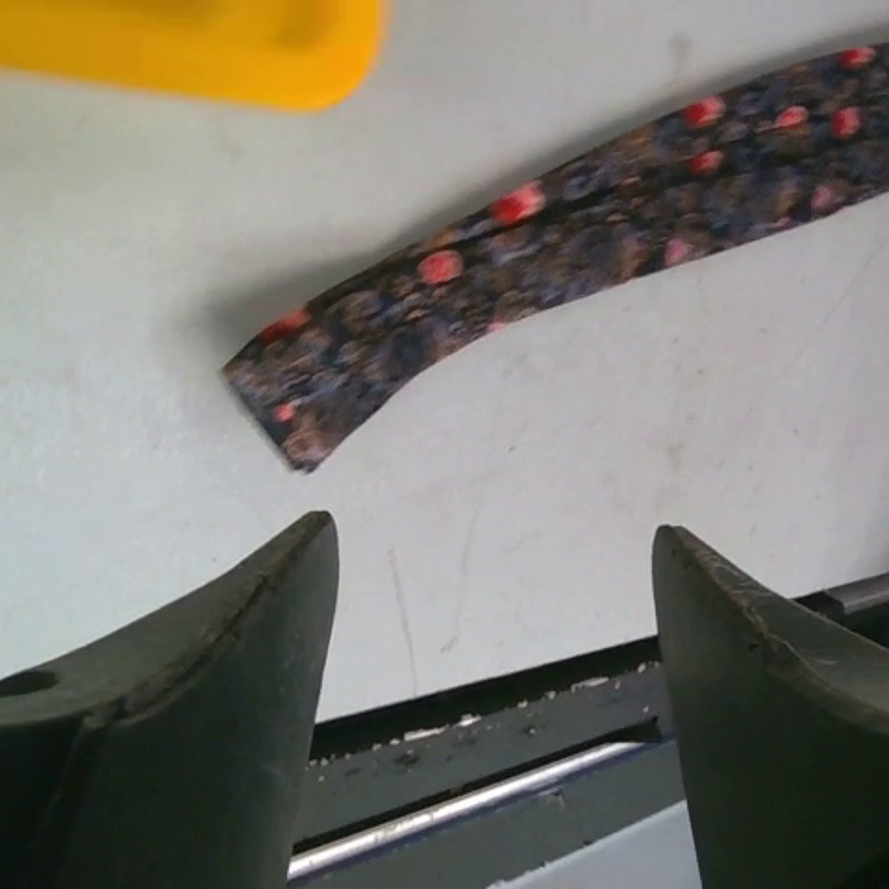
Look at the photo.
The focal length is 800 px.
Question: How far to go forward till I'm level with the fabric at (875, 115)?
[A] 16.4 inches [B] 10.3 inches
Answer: [B] 10.3 inches

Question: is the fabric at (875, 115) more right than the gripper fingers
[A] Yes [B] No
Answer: [A] Yes

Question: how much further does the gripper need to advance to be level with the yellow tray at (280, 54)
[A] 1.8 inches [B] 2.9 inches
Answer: [B] 2.9 inches

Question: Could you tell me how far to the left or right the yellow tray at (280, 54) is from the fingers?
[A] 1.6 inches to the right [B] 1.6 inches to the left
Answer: [B] 1.6 inches to the left

